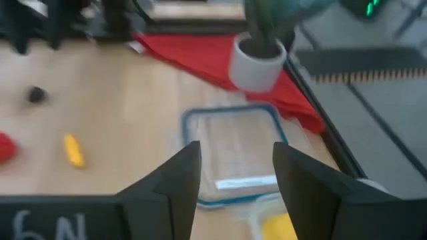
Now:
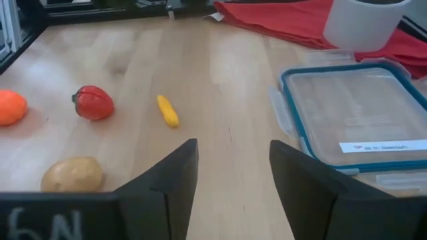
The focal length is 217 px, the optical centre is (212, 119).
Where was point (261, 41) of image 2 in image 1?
[175, 75]
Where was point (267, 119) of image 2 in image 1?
[165, 159]
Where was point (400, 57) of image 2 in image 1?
[278, 102]
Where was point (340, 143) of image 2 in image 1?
[218, 181]
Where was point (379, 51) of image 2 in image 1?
[266, 92]
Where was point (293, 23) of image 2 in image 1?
[205, 60]
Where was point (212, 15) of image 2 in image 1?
[133, 46]
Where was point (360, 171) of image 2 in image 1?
[225, 205]
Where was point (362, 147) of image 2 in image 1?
[233, 184]
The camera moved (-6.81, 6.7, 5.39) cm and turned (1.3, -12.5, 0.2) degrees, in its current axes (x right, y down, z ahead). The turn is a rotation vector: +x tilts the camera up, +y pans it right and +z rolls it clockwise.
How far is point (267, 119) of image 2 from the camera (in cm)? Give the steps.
Match in image 1: (165, 159)
Lens distortion: small
Without the rotation = (165, 159) rotated by (-1.3, 12.5, -0.2) degrees = (213, 163)
Parallax in x = 213 − 267 = -54 px
Pixels from centre = 213 − 212 = 1 px
Depth = (focal length × move right − pixels from centre × move ahead) / parallax = (217 × (-6.81) − 1 × 5.39) / (-54) = (-1477.77 − 5.39) / (-54) = -1483.16 / (-54) = 27.5 cm
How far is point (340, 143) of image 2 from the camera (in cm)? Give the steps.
Match in image 1: (218, 181)
Lens distortion: small
Without the rotation = (218, 181) rotated by (-1.3, 12.5, -0.2) degrees = (267, 188)
Parallax in x = 267 − 340 = -73 px
Pixels from centre = 267 − 212 = 55 px
Depth = (focal length × move right − pixels from centre × move ahead) / parallax = (217 × (-6.81) − 55 × 5.39) / (-73) = (-1477.77 − 296.45) / (-73) = -1774.22 / (-73) = 24.3 cm
